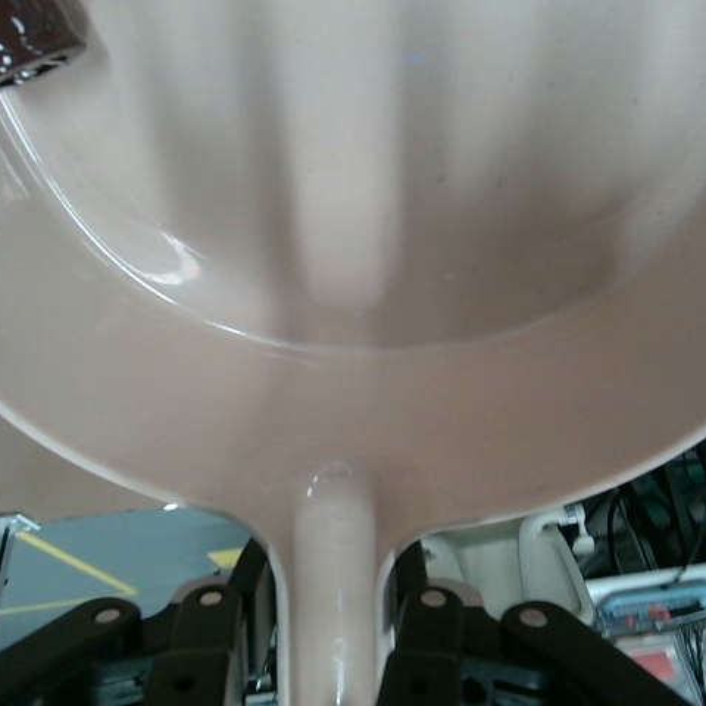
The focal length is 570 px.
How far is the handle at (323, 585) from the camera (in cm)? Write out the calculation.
Real size ≈ 1.8 cm
Edge pixels: (294, 585), (375, 585)
Apparent size = 375 - 294 = 81 px
Depth = focal length × real size / apparent size = 570 × 1.8 / 81 = 12.7 cm
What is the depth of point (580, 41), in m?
0.14
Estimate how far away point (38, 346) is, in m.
0.14
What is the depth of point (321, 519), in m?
0.13
